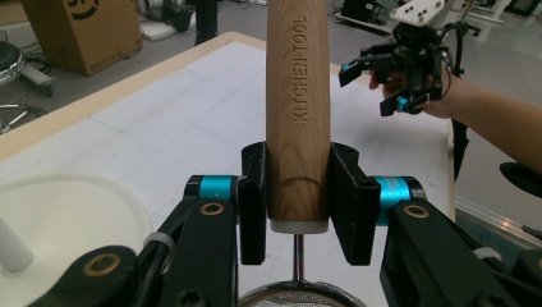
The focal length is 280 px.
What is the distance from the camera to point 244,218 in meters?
0.081

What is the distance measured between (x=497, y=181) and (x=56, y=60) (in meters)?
2.654

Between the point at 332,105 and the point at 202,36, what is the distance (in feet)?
3.788

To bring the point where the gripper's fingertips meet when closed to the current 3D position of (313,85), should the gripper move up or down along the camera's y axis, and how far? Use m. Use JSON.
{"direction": "up", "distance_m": 0.032}

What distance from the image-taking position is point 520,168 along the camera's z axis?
455 millimetres

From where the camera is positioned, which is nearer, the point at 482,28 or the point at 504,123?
the point at 504,123

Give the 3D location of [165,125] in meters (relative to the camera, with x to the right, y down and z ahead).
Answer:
(-0.158, -0.041, 0.414)

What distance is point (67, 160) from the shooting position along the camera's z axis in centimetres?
33.6

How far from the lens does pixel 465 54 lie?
10.174ft

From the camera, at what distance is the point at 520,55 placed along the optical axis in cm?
335.1

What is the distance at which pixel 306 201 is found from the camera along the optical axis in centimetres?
9.7

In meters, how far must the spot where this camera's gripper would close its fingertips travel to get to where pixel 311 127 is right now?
0.023

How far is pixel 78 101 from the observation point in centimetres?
42.6

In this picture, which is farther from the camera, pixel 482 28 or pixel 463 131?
pixel 482 28

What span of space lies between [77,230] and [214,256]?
27.4 centimetres

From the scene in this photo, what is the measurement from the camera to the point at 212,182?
0.085 meters

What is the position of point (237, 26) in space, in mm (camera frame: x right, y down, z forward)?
(-335, -1248, 2708)

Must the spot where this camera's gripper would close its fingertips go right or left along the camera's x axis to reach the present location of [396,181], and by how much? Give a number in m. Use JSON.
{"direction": "right", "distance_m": 0.028}

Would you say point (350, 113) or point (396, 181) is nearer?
point (396, 181)

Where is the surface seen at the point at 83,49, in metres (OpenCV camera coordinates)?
(-1.086, -0.605, 1.593)

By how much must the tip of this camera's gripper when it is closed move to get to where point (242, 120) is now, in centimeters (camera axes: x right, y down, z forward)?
(-5.7, -6.1, 33.8)

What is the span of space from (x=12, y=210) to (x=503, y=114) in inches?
24.36

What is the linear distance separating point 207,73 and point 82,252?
1.291 ft

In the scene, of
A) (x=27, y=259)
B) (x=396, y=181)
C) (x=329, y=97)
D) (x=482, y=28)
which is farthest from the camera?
(x=482, y=28)

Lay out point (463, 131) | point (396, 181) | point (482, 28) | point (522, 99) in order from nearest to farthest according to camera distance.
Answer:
1. point (396, 181)
2. point (463, 131)
3. point (522, 99)
4. point (482, 28)

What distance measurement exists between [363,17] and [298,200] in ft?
11.235

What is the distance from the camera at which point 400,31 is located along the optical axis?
1.213 feet
